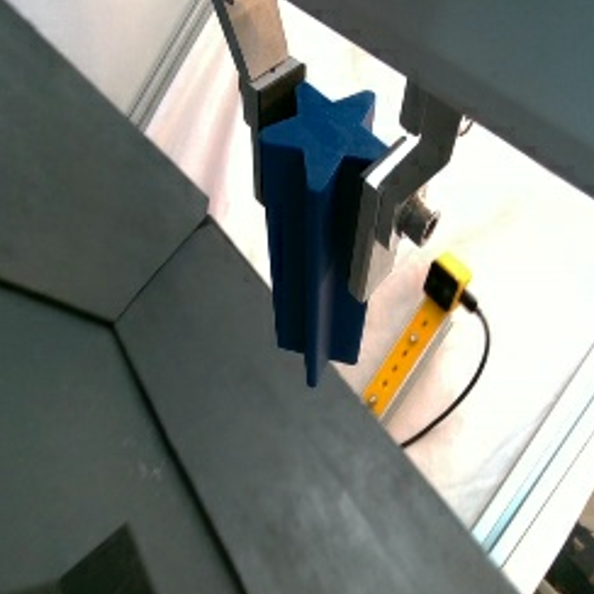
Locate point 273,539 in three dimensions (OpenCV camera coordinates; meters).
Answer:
(-0.021, 0.165, 0.342)

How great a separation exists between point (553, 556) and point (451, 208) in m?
0.349

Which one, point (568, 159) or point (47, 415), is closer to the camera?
point (568, 159)

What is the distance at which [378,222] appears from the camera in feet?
0.349

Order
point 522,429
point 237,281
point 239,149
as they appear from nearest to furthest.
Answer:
point 522,429 < point 237,281 < point 239,149

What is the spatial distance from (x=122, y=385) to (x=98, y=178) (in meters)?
0.192

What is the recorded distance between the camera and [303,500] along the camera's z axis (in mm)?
368

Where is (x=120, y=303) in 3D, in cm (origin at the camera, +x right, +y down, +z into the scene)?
(-22.2, 0.6, 47.7)

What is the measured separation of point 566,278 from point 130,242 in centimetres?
55.9

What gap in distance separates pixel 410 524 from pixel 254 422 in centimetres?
17.5

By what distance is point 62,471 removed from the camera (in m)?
0.272

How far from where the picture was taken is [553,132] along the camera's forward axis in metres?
0.063

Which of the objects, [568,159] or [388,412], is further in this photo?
[388,412]

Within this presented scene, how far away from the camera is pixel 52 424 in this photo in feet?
0.969

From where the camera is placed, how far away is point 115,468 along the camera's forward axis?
0.314 metres

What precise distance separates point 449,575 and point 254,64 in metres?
0.367

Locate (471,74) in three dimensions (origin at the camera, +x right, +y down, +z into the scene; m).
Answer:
(0.031, -0.030, 0.069)

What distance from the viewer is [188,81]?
88.6 cm

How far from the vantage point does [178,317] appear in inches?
19.16

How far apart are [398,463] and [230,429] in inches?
7.17

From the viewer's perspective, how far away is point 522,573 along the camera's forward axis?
1.359ft

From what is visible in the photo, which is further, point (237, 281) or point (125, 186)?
point (237, 281)

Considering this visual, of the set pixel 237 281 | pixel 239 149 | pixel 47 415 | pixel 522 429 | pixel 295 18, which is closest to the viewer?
pixel 47 415
